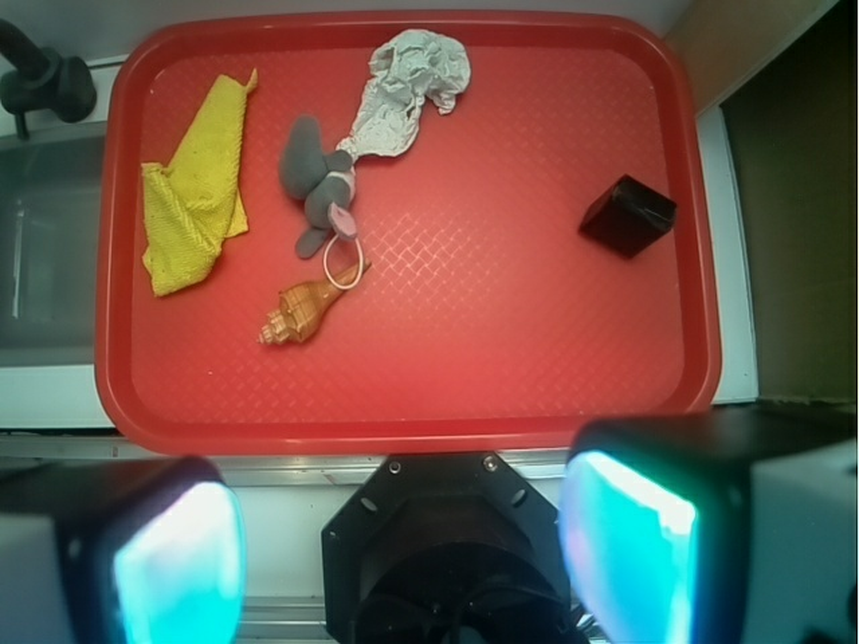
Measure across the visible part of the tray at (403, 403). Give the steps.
Actual size ≈ 42.4 cm
Opposite edges: (101, 233), (708, 233)
Apparent size = 708 − 101 = 607 px
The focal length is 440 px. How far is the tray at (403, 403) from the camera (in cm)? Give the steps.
Depth = focal length × actual size ÷ apparent size = 440 × 42.4 ÷ 607 = 30.7 cm
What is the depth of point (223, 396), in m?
0.30
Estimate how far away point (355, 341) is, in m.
0.30
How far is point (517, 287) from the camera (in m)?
0.31
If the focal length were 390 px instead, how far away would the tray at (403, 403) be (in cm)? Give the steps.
Depth = focal length × actual size ÷ apparent size = 390 × 42.4 ÷ 607 = 27.2 cm
